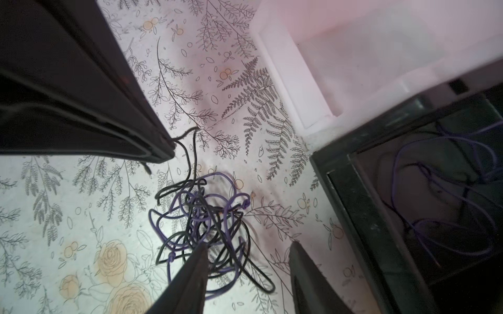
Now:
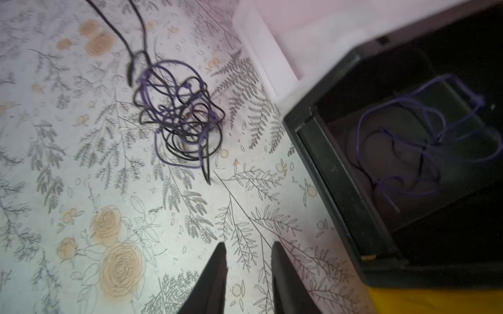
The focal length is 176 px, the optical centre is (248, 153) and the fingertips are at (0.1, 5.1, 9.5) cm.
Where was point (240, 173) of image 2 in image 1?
[257, 208]
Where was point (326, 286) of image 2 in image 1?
out of view
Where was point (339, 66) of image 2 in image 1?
[396, 114]
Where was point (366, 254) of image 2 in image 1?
out of view
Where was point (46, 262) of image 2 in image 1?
[48, 301]
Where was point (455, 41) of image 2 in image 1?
out of view
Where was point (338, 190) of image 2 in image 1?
[378, 250]
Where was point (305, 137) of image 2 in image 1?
[337, 180]
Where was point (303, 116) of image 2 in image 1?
[339, 162]
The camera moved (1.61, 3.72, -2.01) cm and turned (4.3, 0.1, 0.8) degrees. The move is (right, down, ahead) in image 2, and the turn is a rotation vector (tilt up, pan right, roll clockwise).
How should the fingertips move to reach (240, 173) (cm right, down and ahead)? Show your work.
Match in image 1: (257, 208)
Lens distortion: small
Without the rotation = (257, 208) rotated by (-4.3, -0.1, -0.8) degrees = (258, 223)
Parallax in y = 223 − 173 = 50 px
Pixels from centre = 223 − 153 = 70 px
Depth = (focal length × move down − pixels from centre × move ahead) / parallax = (176 × 3.72 − 70 × (-2.01)) / 50 = (654.72 − (-140.7)) / 50 = 795.42 / 50 = 15.9 cm
Right of the camera = (x − centre x) × depth / focal length = (240 − 248) × 15.9 / 176 = -0.7 cm
Down from the camera = (y − centre y) × depth / focal length = (173 − 153) × 15.9 / 176 = 1.8 cm
From the fingertips = (right, down, depth) − fingertips = (-0.7, 1.8, 15.9) − (0.1, 5.1, 9.5) = (-0.8, -3.3, 6.4) cm
If I closed now, would that point be between the fingertips? no
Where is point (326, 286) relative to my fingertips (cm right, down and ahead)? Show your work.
Match in image 1: out of view, so can't triangulate
Estimated depth ≈ 13.5 cm
Right of the camera ≈ 6.0 cm
Down from the camera ≈ 9.5 cm
From the fingertips = (right, down, depth) − fingertips = (6.0, 9.5, 13.5) − (0.1, 5.1, 9.5) = (5.9, 4.4, 4.0) cm
If I closed now, would that point be between the fingertips? no
